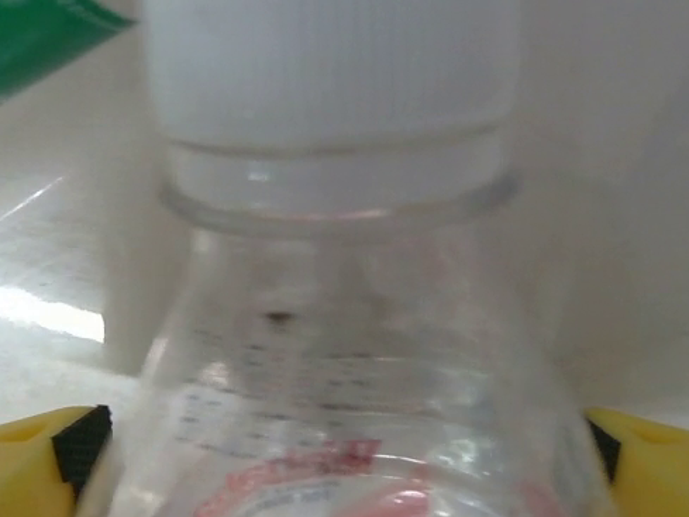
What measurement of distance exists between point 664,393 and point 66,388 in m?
0.111

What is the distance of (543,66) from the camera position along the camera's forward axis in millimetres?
79

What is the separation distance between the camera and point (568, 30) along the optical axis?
77 millimetres

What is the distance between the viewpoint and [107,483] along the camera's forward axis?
9.1 cm

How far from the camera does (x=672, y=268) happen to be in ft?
0.299

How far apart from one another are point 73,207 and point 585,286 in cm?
8.6

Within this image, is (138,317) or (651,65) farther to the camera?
(138,317)

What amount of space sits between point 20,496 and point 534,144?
0.276ft

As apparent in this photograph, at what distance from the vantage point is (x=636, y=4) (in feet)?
0.246

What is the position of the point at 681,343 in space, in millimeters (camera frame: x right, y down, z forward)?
(58, 14, 97)

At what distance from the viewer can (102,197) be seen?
9.0cm

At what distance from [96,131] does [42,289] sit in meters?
0.032

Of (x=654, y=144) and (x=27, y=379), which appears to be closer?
(x=654, y=144)

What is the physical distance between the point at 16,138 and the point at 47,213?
1.3 centimetres

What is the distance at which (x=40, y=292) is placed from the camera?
0.098 m

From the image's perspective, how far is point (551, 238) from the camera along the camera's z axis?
0.090 m

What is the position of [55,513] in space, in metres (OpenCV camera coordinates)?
(-0.039, 0.035, 0.075)

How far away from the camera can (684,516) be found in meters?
0.064

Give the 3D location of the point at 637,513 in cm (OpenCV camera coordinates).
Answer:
(3.8, 3.3, 7.3)

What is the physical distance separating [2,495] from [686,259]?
4.03 inches

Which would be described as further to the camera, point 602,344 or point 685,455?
point 602,344
